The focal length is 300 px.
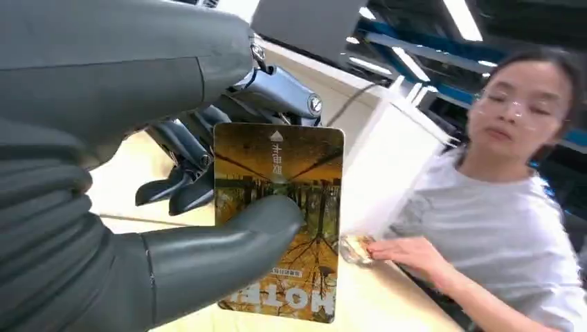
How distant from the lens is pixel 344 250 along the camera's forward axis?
50.5 cm
